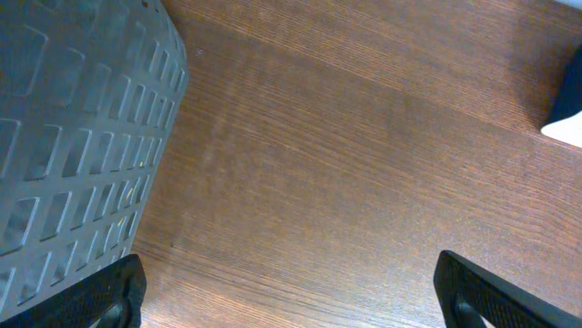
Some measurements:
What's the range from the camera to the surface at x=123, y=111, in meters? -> About 0.19 m
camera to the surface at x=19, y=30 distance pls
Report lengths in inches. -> About 4 in
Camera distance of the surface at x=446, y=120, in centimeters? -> About 33 cm
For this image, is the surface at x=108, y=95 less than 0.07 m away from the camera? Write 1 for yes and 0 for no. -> 0
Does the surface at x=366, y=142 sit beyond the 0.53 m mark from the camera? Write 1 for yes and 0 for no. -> 0
